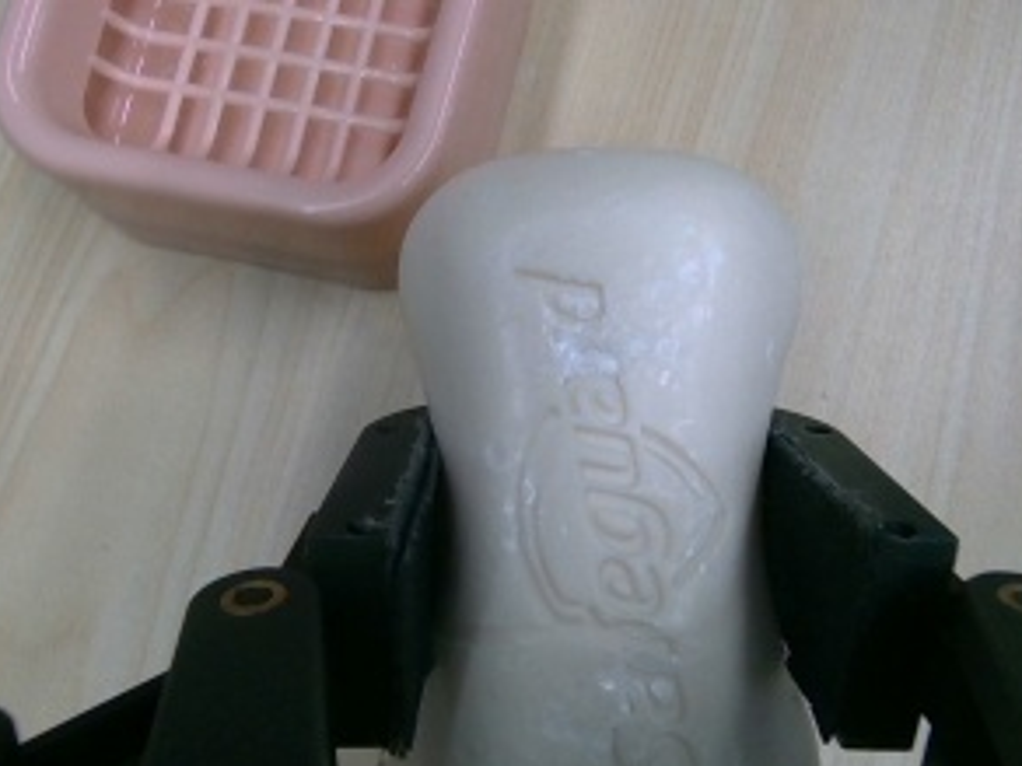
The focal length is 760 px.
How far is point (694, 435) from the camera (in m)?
0.073
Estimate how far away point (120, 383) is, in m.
0.158
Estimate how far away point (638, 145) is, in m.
0.159
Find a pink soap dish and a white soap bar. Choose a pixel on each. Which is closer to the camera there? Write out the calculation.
Pink soap dish: at (257, 127), depth ~ 14.5 cm
White soap bar: at (596, 271), depth ~ 7.4 cm
Comparison: 7.4 < 14.5
Closer to the camera: white soap bar
